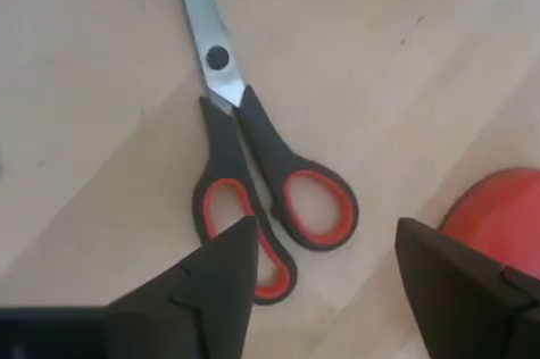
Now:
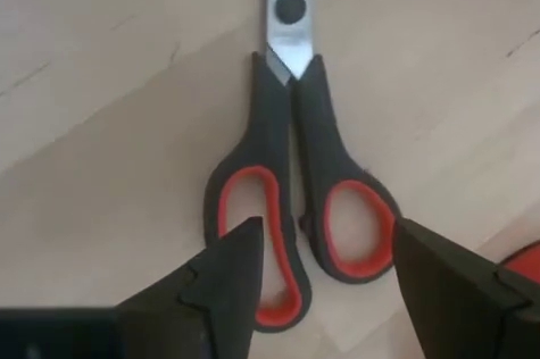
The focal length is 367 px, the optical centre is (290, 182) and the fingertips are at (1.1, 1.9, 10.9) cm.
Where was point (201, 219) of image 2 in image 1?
[193, 225]
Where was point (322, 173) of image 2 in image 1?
[276, 171]
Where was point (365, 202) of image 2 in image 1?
[318, 185]
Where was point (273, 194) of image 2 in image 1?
[243, 196]
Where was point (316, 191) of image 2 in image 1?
[275, 185]
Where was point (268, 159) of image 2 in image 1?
[232, 171]
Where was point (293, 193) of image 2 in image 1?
[260, 191]
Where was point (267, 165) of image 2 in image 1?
[232, 176]
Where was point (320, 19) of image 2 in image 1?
[243, 59]
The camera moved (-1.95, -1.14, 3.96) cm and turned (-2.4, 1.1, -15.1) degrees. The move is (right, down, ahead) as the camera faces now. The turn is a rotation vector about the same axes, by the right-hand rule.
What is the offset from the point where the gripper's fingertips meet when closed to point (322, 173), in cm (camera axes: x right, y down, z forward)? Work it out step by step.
In image 1: (276, 171)
Lens distortion: small
Corrected for the turn = (276, 171) rotated by (2.4, -1.1, 15.1) degrees = (274, 152)
Parallax in x = 274 - 322 = -48 px
Pixels from centre = 274 - 290 = -16 px
Depth = (focal length × move right - pixels from centre × move ahead) / parallax = (367 × (-1.95) - (-16) × 3.96) / (-48) = (-715.65 - (-63.36)) / (-48) = -652.29 / (-48) = 13.6 cm
Right of the camera = (x - centre x) × depth / focal length = (322 - 290) × 13.6 / 367 = 1.2 cm
Down from the camera = (y - centre y) × depth / focal length = (173 - 182) × 13.6 / 367 = -0.3 cm
Offset = (right, down, depth) - fingertips = (1.2, -0.3, 13.6) - (1.1, 1.9, 10.9) = (0.1, -2.2, 2.7) cm
Would closing now pinch that exact spot? no
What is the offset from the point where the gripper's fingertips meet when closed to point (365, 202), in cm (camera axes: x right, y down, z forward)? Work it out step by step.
In image 1: (318, 185)
Lens distortion: small
Corrected for the turn = (318, 185) rotated by (2.4, -1.1, 15.1) degrees = (311, 176)
Parallax in x = 311 - 365 = -54 px
Pixels from centre = 311 - 290 = 21 px
Depth = (focal length × move right - pixels from centre × move ahead) / parallax = (367 × (-1.95) - 21 × 3.96) / (-54) = (-715.65 - 83.16) / (-54) = -798.81 / (-54) = 14.8 cm
Right of the camera = (x - centre x) × depth / focal length = (365 - 290) × 14.8 / 367 = 3.0 cm
Down from the camera = (y - centre y) × depth / focal length = (202 - 182) × 14.8 / 367 = 0.8 cm
Offset = (right, down, depth) - fingertips = (3.0, 0.8, 14.8) - (1.1, 1.9, 10.9) = (1.9, -1.1, 3.9) cm
Would closing now pinch that exact spot? no
